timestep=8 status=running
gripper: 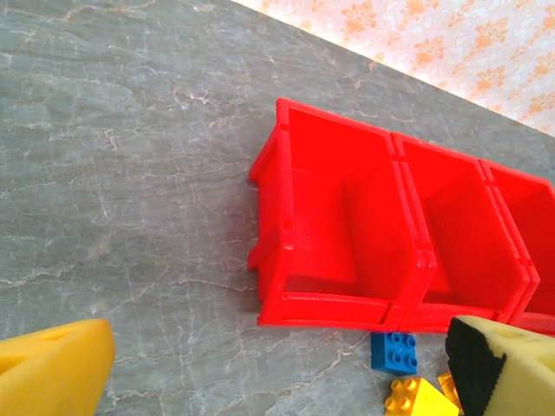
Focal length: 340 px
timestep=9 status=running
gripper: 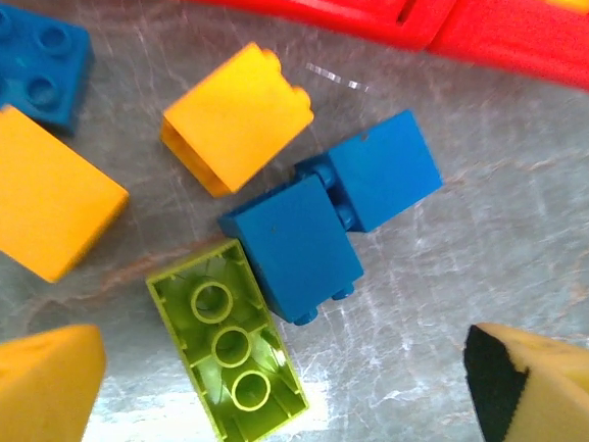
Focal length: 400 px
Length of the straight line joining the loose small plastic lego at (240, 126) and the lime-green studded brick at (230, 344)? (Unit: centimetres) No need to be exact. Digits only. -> 7
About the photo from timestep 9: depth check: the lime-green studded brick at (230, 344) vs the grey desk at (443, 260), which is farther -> grey desk
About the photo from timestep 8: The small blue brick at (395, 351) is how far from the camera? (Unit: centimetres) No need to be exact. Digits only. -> 28
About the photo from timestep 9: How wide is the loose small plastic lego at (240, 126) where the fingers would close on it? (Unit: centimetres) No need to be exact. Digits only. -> 3
